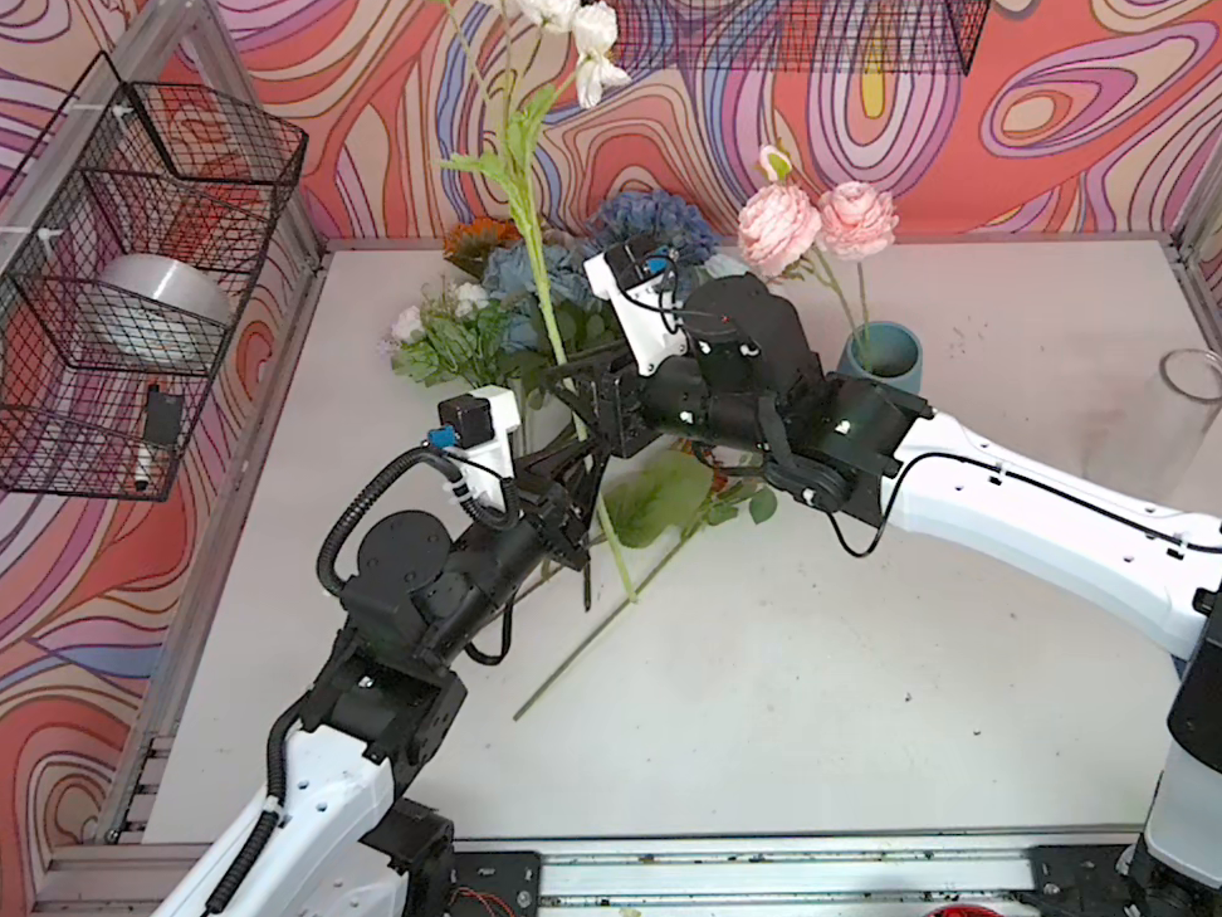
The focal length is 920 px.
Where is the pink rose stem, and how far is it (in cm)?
(785, 230), 74.3 cm
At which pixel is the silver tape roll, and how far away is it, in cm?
(161, 310), 71.2 cm
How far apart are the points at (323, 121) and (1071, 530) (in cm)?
98.8
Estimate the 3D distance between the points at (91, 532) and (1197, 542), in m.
0.89
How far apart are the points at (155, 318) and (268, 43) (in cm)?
45.7
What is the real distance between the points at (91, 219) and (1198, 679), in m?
0.88
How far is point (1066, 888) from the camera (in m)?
0.75
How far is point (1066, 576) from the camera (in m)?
0.51
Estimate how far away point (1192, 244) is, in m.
1.28
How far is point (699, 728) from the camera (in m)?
0.84
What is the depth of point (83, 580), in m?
0.82
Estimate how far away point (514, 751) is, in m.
0.84
